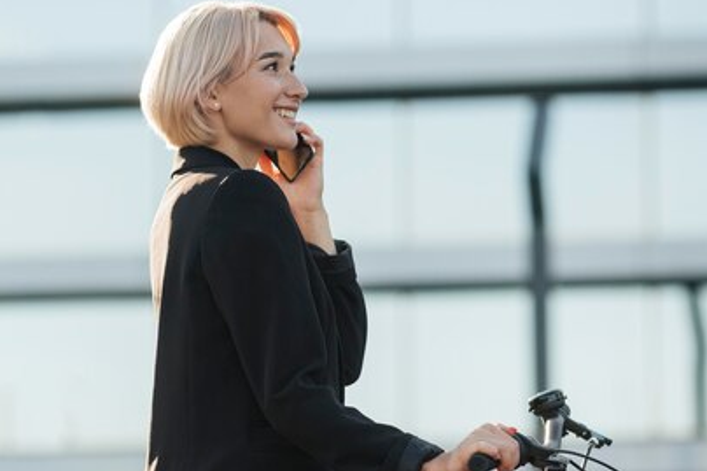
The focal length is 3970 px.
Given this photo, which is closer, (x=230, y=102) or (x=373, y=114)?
(x=230, y=102)

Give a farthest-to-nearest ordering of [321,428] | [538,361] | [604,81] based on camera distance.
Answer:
[604,81], [538,361], [321,428]

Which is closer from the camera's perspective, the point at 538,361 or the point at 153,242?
the point at 153,242

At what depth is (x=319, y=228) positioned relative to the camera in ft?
17.8

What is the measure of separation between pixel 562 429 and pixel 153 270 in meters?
0.57

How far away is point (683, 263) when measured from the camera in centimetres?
2006

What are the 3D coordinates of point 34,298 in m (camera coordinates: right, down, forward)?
(-1.69, 0.33, 21.01)

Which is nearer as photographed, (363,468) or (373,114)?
(363,468)

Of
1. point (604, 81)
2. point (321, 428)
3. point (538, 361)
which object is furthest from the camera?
point (604, 81)

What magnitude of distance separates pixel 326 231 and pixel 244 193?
746 millimetres

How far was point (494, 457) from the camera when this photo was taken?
4508 mm

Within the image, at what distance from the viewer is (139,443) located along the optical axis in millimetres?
20600

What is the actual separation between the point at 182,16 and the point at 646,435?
14.6m

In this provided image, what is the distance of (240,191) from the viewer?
4699mm

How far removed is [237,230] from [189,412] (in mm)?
227

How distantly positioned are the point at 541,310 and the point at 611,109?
555cm

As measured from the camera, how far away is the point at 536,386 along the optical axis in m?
14.0

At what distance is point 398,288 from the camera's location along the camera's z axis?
20.3 metres

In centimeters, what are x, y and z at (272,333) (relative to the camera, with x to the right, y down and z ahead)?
(-9, 11, 459)

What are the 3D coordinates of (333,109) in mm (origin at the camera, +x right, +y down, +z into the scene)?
(-103, -647, 20400)

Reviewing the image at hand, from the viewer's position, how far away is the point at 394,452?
460 cm

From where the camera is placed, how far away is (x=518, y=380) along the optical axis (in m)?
20.0

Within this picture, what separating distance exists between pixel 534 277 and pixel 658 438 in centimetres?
479
